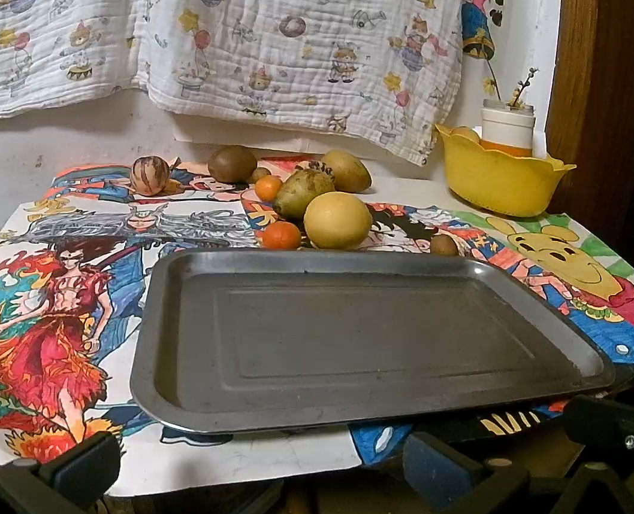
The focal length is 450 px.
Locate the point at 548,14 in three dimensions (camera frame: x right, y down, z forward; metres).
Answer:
(0.424, -0.452, 0.633)

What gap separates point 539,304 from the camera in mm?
333

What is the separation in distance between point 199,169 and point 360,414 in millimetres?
502

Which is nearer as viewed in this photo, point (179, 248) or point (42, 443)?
point (42, 443)

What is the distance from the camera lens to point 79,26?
46.1cm

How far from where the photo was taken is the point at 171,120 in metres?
0.575

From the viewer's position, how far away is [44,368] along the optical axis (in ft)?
0.710

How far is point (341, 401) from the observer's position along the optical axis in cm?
22.6

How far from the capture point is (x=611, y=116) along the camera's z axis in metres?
0.616

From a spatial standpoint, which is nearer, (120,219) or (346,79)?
(120,219)

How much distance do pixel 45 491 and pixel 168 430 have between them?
0.413 ft

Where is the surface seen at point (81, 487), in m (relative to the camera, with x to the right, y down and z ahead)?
(-0.057, 0.056, 0.087)

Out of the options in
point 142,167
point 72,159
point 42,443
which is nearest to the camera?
point 42,443

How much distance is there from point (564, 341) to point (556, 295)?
0.074m

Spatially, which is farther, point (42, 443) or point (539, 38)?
point (539, 38)

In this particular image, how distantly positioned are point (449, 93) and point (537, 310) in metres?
0.445

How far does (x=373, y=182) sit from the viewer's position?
67.5 cm

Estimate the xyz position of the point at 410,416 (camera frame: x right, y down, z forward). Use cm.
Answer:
(4.8, 7.7, 20.5)

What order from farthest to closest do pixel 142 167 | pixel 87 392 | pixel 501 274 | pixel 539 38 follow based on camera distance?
pixel 539 38
pixel 142 167
pixel 501 274
pixel 87 392

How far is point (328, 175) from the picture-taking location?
49.0cm

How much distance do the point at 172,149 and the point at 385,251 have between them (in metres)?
0.358

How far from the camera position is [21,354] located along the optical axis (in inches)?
8.83

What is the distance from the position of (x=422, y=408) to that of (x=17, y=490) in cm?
18.6
